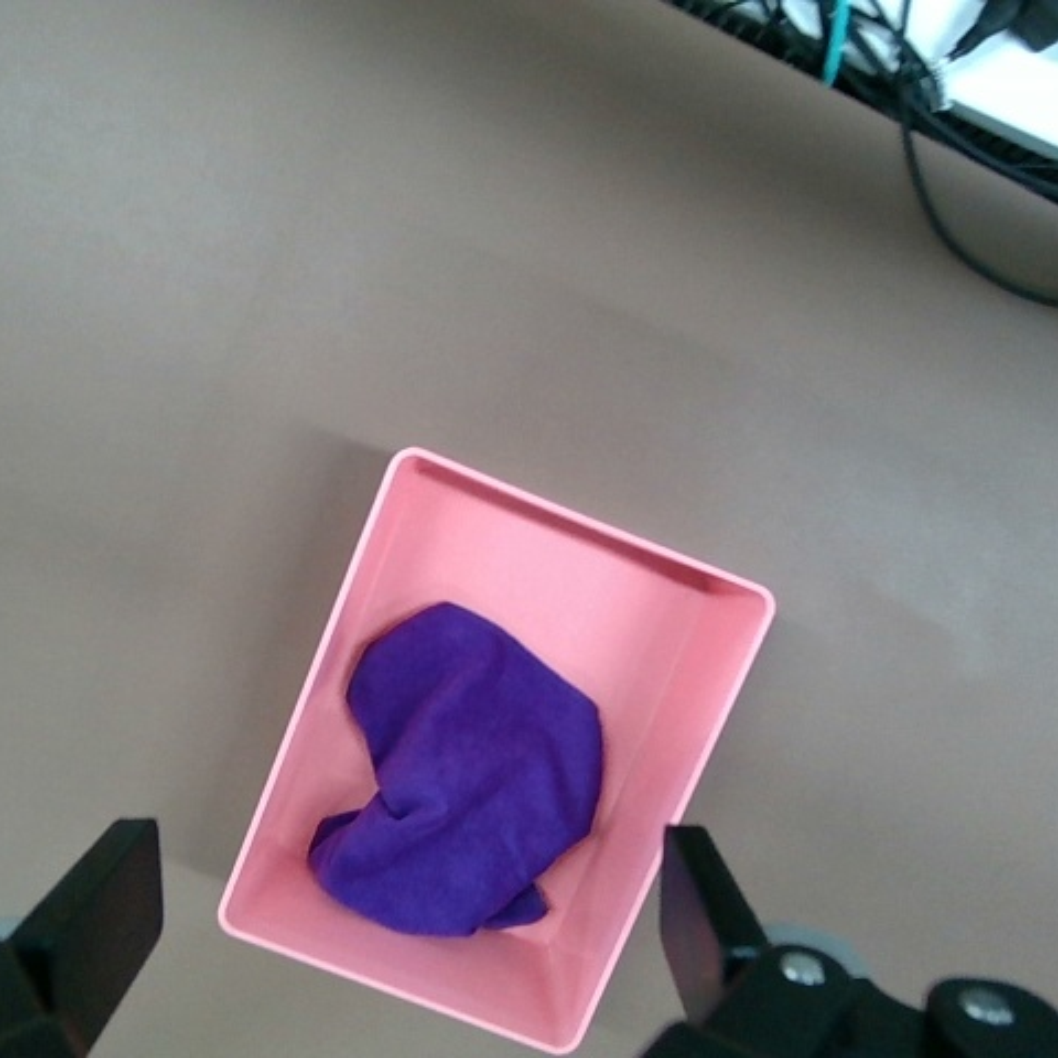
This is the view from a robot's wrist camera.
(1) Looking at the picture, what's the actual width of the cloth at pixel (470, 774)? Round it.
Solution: About 6 in.
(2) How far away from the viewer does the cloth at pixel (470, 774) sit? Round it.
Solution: Around 23 in.
